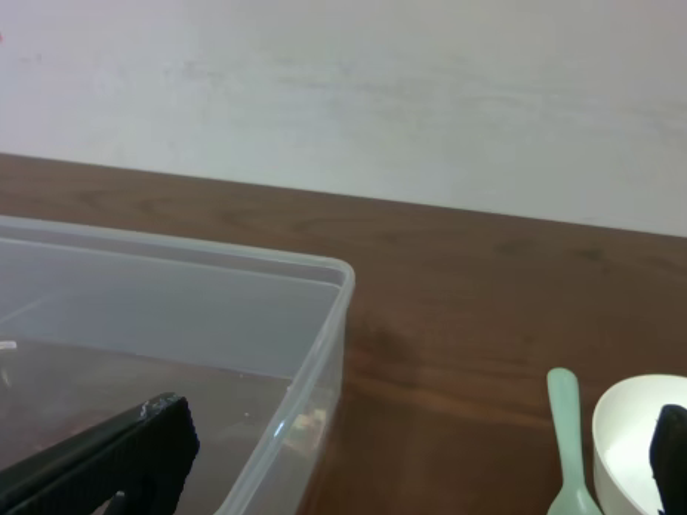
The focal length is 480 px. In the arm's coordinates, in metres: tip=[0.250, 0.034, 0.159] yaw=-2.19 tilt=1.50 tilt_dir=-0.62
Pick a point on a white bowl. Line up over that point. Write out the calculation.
White bowl: at (632, 401)
Spot straight below the gripper: below the image
Error right in the image: about 0.129 m
Error up in the image: about 0.147 m
Image right, in the arm's axes = (cos(yaw), sin(yaw)) = (cos(-2.19), sin(-2.19)) = (-0.580, -0.814)
Image up, in the arm's axes = (-sin(yaw), cos(yaw)) = (0.814, -0.580)
Move = error right * image right + error up * image up = 0.129 * (-0.580, -0.814) + 0.147 * (0.814, -0.580) = (0.045, -0.190) m
Target = tip + move = (0.250, 0.034) + (0.045, -0.190) = (0.295, -0.156) m
Distance to move = sqrt(0.045^2 + (-0.190)^2) = 0.195 m
Lined up before moving (within 0.02 m)? 0.195 >= 0.02, so no
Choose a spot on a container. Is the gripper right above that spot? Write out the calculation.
Container: at (102, 317)
Spot straight below the gripper: below the image
Error right in the image: about -0.225 m
Error up in the image: about 0.212 m
Image right, in the arm's axes = (cos(yaw), sin(yaw)) = (cos(-2.19), sin(-2.19)) = (-0.580, -0.814)
Image up, in the arm's axes = (-sin(yaw), cos(yaw)) = (0.814, -0.580)
Move = error right * image right + error up * image up = -0.225 * (-0.580, -0.814) + 0.212 * (0.814, -0.580) = (0.303, 0.060) m
Target = tip + move = (0.250, 0.034) + (0.303, 0.060) = (0.553, 0.094) m
Distance to move = sqrt(0.303^2 + 0.060^2) = 0.309 m
Lined up (within 0.02 m)? 0.309 >= 0.02, so no
